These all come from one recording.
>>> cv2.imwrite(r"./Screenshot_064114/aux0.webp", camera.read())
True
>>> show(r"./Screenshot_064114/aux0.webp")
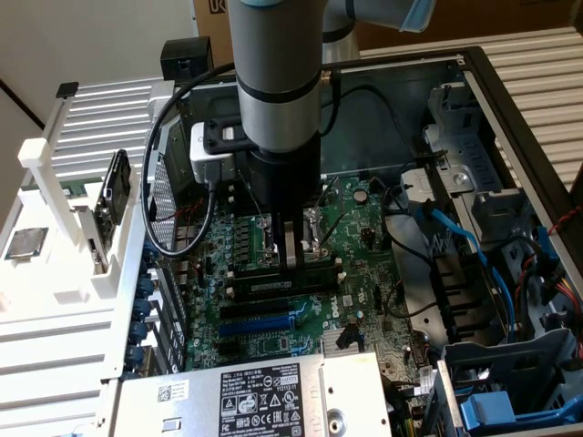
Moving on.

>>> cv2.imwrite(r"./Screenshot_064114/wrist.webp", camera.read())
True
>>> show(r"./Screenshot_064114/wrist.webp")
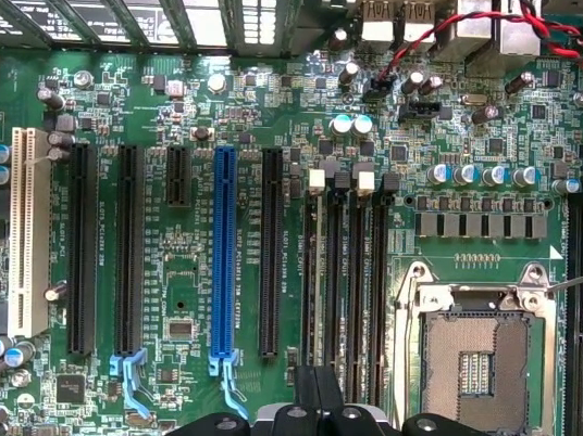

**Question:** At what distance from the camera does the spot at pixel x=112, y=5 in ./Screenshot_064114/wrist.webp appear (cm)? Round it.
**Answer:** 15 centimetres

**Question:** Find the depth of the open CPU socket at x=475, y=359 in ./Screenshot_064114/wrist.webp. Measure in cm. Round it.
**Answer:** 20 centimetres

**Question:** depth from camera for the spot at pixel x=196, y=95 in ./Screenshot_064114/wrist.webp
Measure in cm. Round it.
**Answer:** 19 centimetres

